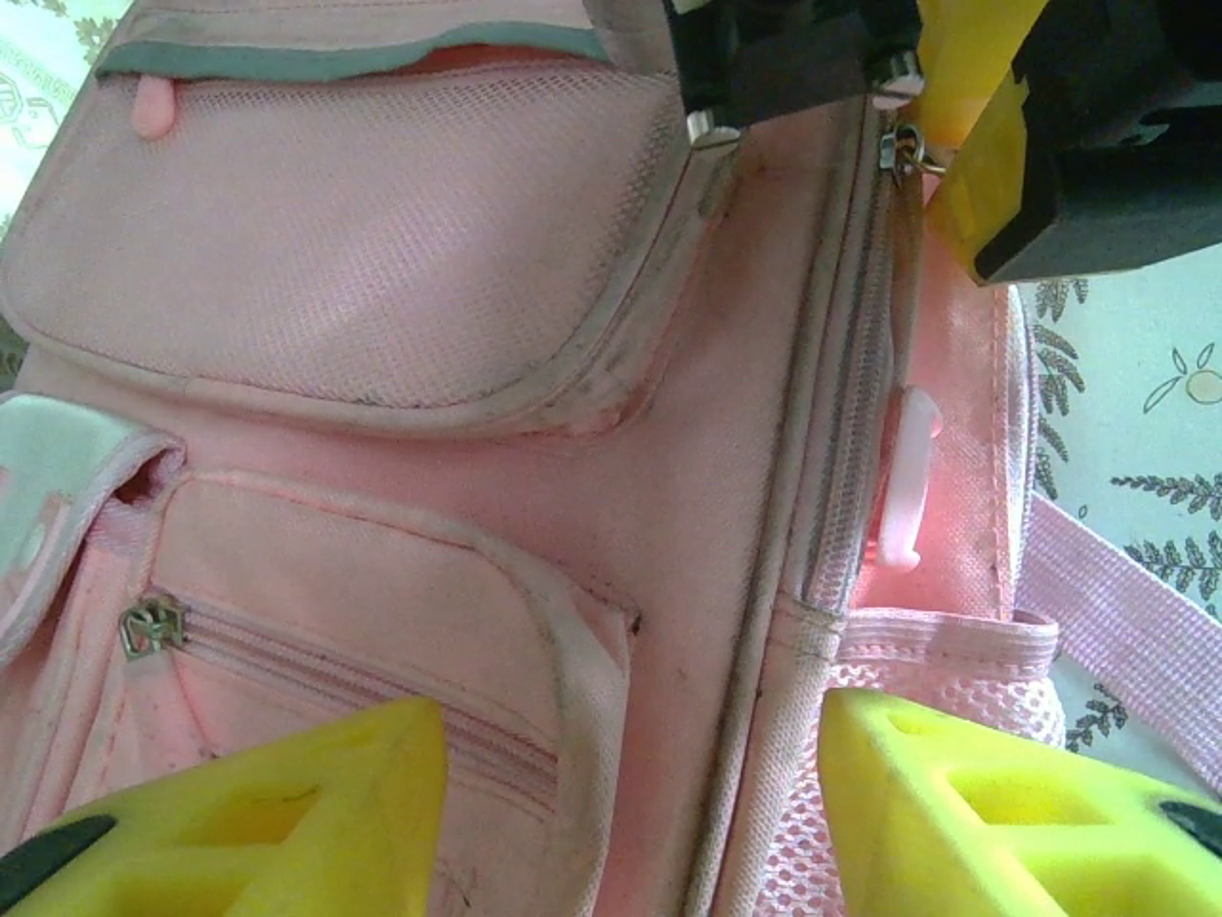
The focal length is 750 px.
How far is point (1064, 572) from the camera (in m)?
0.172
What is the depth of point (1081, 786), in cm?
6.6
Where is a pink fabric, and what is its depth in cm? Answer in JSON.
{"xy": [1135, 631], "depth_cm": 16.2}
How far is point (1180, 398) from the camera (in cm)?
17.5
